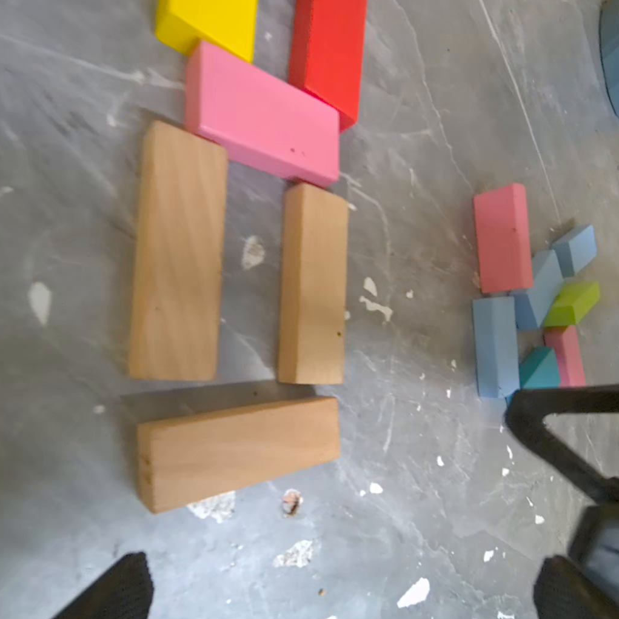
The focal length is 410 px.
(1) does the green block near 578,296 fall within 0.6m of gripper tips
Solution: yes
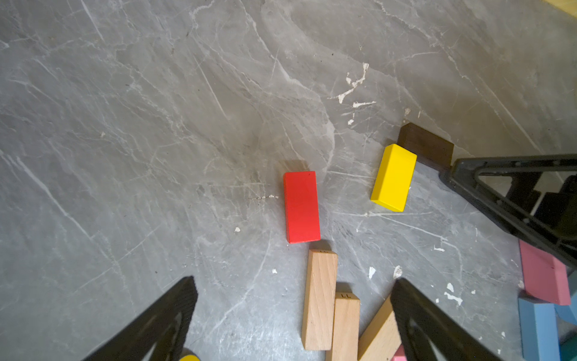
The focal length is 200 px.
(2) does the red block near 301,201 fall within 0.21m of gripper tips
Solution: yes
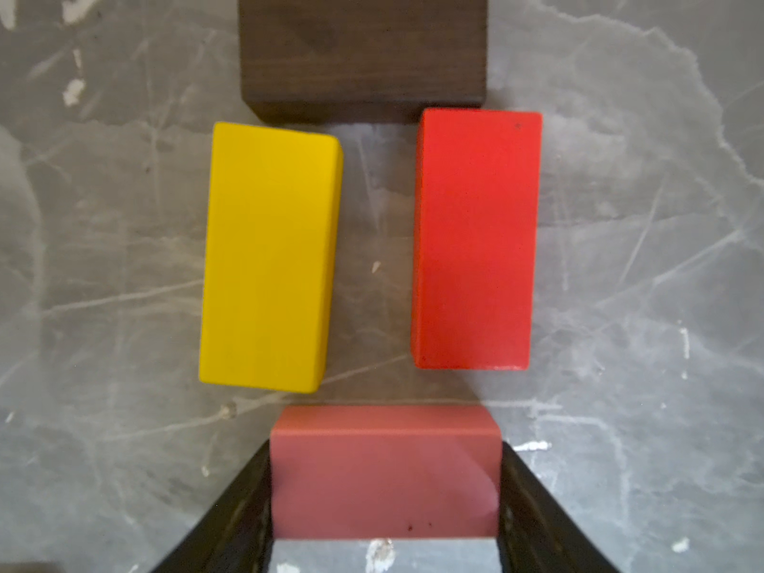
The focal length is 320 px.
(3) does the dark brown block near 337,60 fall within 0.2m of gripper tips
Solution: yes
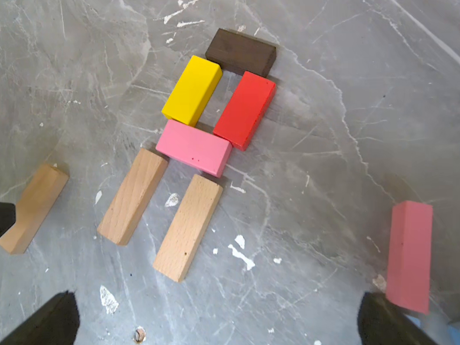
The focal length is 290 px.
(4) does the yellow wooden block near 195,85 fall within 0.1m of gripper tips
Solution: no
